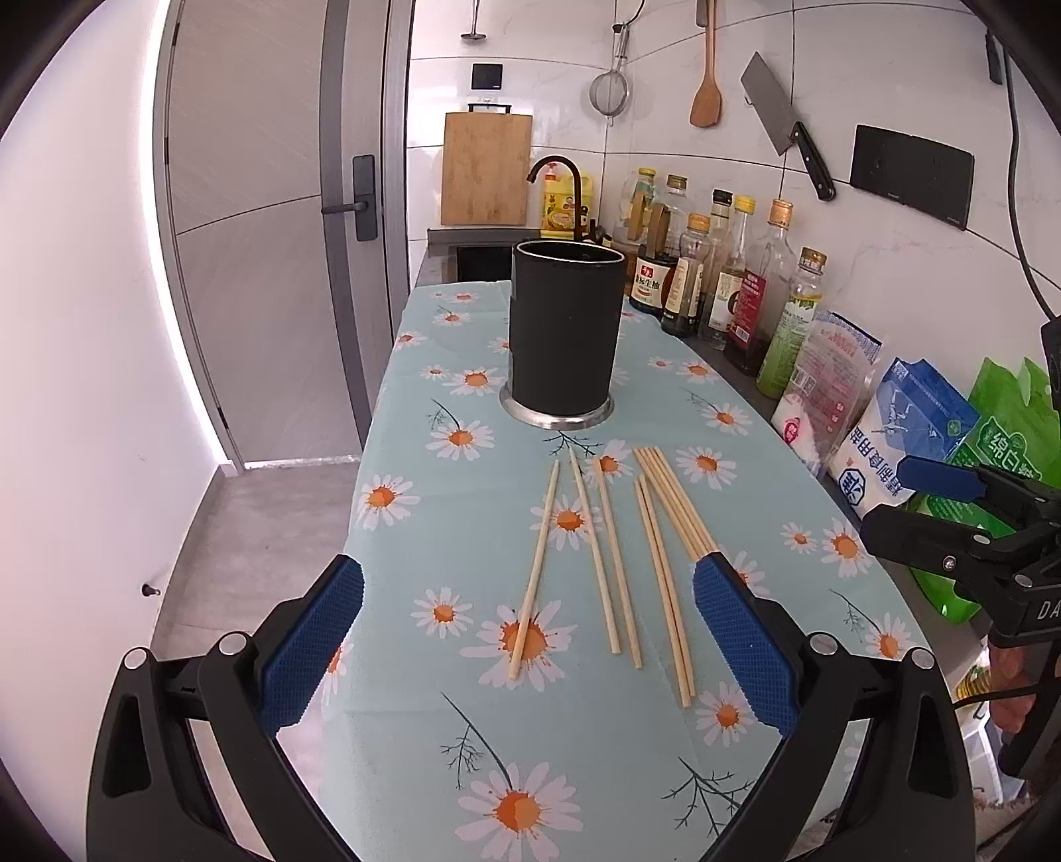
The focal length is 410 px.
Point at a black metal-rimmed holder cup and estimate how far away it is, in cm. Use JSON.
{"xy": [565, 306], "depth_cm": 33.0}
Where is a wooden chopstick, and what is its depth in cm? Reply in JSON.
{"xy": [547, 510], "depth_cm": 31.0}
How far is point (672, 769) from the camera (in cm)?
16.0
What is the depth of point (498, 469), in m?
0.347
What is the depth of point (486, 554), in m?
0.277
